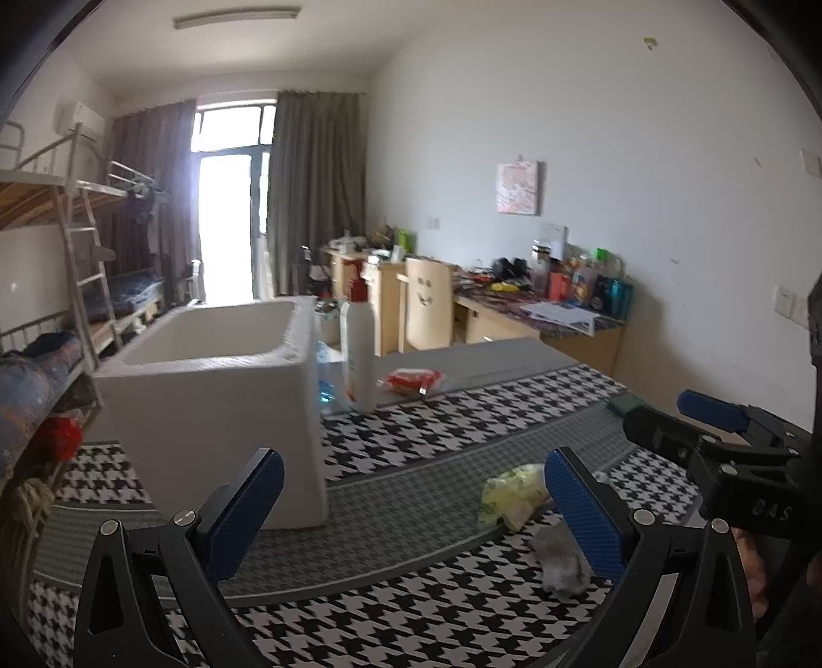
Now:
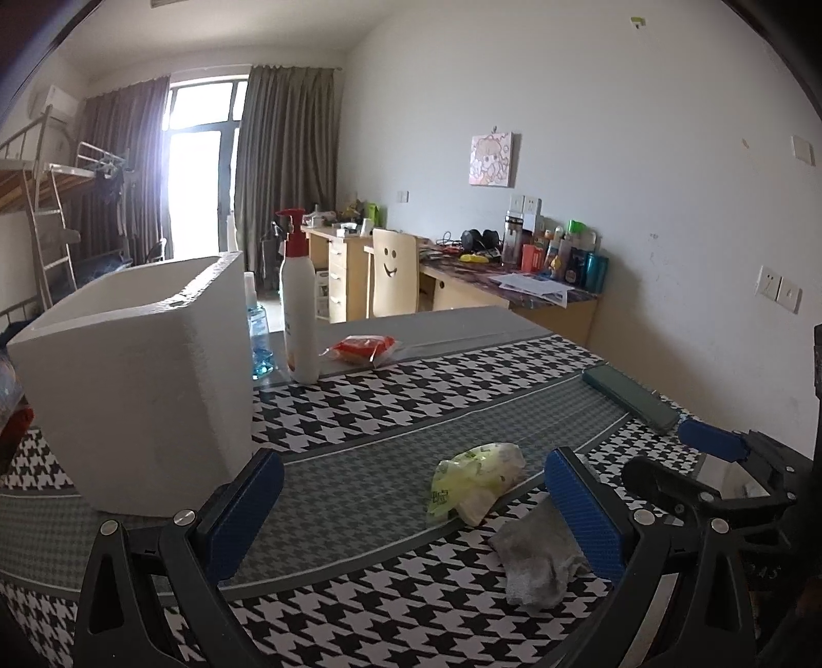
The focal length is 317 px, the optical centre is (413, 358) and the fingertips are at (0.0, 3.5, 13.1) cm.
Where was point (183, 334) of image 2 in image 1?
[298, 383]
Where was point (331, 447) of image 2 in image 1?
[394, 469]
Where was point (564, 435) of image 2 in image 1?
[589, 457]
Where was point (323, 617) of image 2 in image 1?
[397, 606]
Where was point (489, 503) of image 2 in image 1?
[528, 513]
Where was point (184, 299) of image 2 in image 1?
[297, 353]
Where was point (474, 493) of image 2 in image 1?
[516, 505]
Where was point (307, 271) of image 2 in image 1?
[369, 315]
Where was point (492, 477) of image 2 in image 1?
[531, 491]
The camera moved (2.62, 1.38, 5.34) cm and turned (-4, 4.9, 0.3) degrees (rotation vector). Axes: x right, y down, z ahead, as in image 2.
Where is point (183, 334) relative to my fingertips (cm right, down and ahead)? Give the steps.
In image 1: (298, 383)
Lens distortion: too large to triangulate
Depth by eye ≈ 12.2 cm
Right of the camera ≈ -11.0 cm
Down from the camera ≈ -1.2 cm
Offset = (right, down, depth) − fingertips = (-11.0, -1.2, 12.2) − (0.0, 3.5, 13.1) = (-11.0, -4.7, -0.9) cm
Would closing now pinch that exact spot? no
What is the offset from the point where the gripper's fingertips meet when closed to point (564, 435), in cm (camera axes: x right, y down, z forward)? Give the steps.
In image 1: (589, 457)
Lens distortion: too large to triangulate
Depth by eye ≈ 30.3 cm
Right of the camera ≈ 16.1 cm
Down from the camera ≈ 8.3 cm
Offset = (right, down, depth) − fingertips = (16.1, 8.3, 30.3) − (0.0, 3.5, 13.1) = (16.1, 4.8, 17.2) cm
Would closing now pinch that exact spot? no
